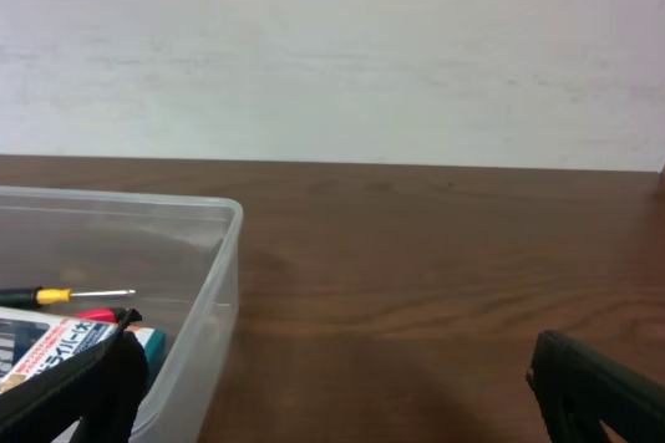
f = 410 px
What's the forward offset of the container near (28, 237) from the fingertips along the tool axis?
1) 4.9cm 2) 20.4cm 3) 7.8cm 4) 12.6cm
2
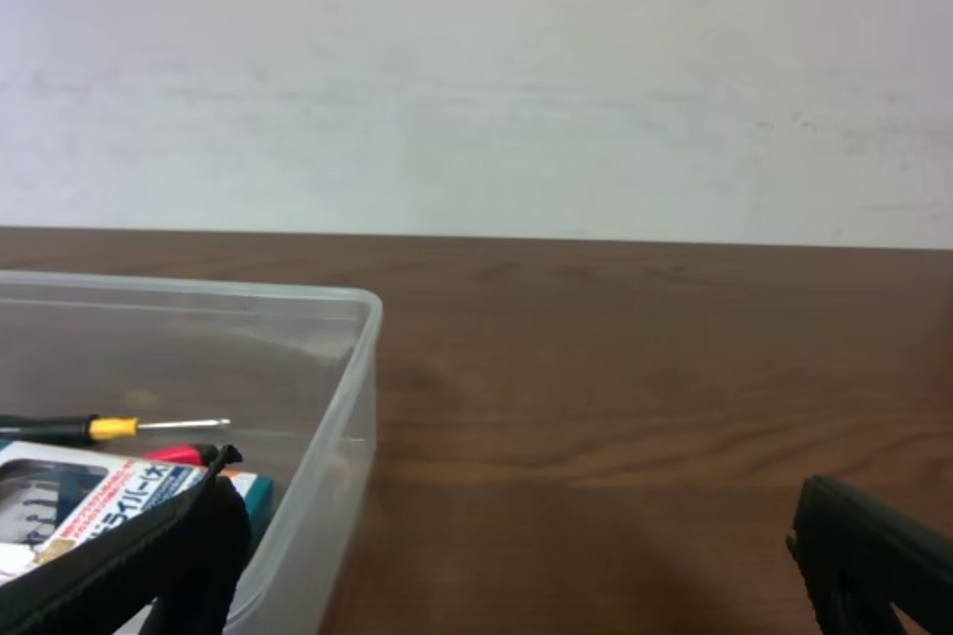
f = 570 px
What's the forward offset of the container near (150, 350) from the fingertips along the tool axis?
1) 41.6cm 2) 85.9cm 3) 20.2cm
3
